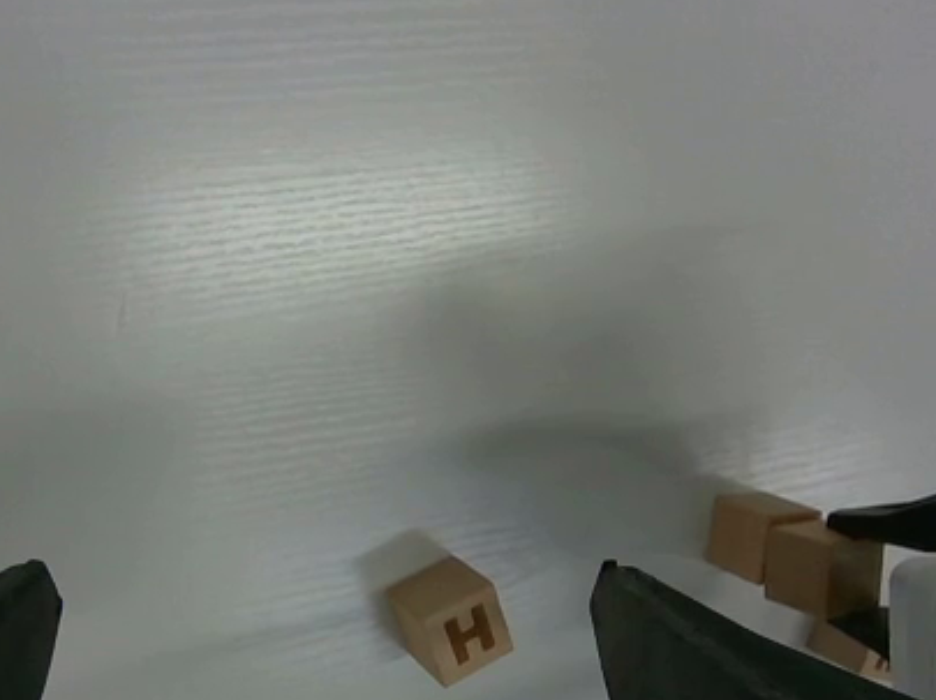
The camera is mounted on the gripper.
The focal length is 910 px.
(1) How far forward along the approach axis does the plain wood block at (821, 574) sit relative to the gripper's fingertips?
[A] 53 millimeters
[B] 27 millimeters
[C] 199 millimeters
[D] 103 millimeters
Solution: D
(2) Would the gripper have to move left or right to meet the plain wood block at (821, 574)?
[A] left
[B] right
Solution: B
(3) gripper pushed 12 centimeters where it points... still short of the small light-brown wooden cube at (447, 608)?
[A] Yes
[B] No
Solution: B
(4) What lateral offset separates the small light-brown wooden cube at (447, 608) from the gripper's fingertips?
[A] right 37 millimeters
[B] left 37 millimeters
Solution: A
